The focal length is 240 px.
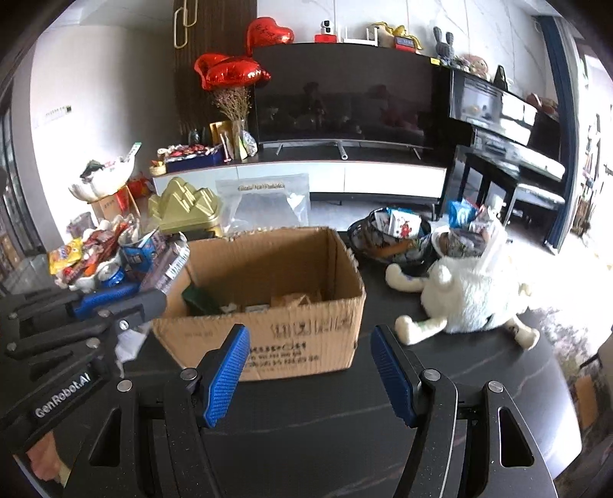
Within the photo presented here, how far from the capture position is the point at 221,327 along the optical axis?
214 mm

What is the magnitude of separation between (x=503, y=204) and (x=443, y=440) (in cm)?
183.0

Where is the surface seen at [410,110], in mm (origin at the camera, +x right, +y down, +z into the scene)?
(687, -1048, 1259)

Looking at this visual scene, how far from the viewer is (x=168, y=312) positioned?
9.94 inches

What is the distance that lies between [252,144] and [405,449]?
162.0 centimetres

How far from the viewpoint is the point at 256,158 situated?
134.1 centimetres

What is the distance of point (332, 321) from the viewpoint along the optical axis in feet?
0.759

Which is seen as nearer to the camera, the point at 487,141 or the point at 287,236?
the point at 287,236

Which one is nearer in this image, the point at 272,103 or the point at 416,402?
the point at 416,402

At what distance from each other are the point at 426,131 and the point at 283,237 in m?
1.617

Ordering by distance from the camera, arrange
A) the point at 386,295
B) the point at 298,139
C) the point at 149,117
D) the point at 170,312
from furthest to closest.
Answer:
the point at 149,117, the point at 298,139, the point at 386,295, the point at 170,312

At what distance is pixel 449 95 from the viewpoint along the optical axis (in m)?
1.027

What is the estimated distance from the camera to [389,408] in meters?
0.265

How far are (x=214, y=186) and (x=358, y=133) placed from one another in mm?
1018

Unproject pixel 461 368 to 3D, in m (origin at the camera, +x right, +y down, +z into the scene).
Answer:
(0.243, 0.168, 0.295)

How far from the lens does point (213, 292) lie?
0.371 metres

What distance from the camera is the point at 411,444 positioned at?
22.0cm
